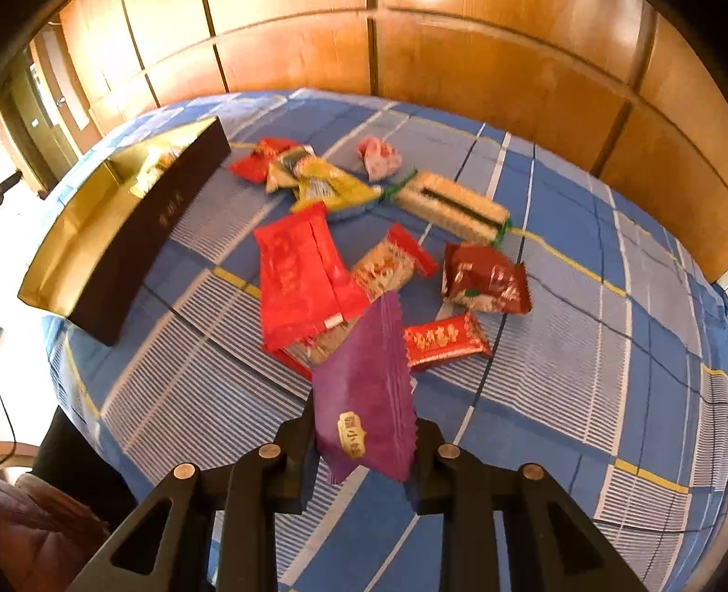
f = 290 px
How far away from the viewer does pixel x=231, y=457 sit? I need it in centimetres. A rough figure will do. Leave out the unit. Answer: 14
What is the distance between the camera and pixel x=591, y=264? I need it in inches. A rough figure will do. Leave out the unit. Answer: 9
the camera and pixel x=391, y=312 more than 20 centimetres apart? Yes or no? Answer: no
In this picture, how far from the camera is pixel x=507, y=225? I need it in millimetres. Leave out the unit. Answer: 227
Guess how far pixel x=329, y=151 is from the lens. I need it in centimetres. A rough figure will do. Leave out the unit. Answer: 30
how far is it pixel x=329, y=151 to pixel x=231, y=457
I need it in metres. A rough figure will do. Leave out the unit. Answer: 0.32
